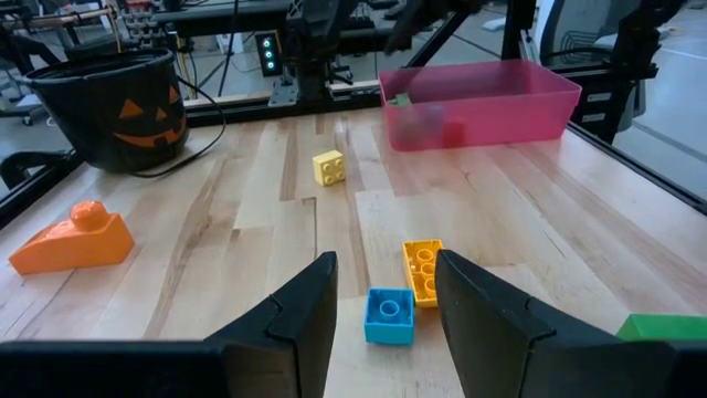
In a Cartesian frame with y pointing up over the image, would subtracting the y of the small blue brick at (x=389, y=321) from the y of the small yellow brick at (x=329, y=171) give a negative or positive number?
positive
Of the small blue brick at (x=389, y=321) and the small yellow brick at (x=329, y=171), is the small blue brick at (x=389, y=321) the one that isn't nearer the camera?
no
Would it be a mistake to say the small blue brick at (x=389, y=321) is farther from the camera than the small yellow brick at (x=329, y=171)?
yes
